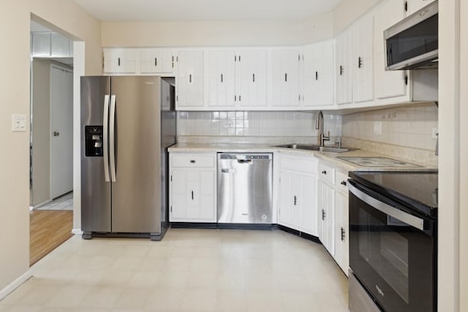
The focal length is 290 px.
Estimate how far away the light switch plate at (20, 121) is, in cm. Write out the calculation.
Opposite edges: (19, 113), (19, 132)
Actual size ≈ 13.5 cm
Size in pixels = 132 − 113 = 19 px
Distance = focal length × actual size / size in pixels = 290 × 13.5 / 19 = 206.1 cm
